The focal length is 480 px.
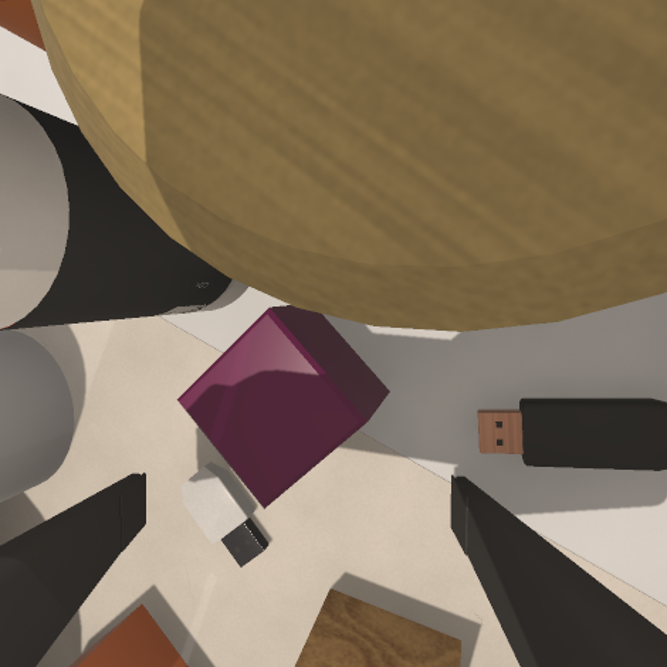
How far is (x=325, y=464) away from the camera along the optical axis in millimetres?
161

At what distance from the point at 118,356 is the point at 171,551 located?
0.076m

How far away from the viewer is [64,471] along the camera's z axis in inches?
7.54

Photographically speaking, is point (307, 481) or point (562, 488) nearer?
point (562, 488)

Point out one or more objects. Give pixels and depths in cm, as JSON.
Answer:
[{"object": "can", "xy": [406, 107], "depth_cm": 2.7}, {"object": "block", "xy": [283, 399], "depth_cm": 12.2}, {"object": "USB stick", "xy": [223, 513], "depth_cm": 16.5}, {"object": "bottle", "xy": [43, 226], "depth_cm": 7.8}]

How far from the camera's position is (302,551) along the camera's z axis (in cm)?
16.6

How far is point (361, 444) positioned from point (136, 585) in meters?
0.109

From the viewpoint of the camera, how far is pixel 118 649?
16.8 cm

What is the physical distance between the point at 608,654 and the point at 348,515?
0.102 meters

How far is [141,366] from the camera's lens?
17.7 centimetres

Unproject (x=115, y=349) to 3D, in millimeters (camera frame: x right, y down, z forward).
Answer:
(-82, 6, 180)

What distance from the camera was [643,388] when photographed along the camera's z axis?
13.4 cm

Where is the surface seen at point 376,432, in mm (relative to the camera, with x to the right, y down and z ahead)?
(14, 32, 156)

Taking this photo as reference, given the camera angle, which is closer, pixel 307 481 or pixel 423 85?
pixel 423 85

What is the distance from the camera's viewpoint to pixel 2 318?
8.3 cm

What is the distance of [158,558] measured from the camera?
0.183 metres

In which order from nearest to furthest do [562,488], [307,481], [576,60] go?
[576,60], [562,488], [307,481]

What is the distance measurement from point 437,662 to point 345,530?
0.147 ft
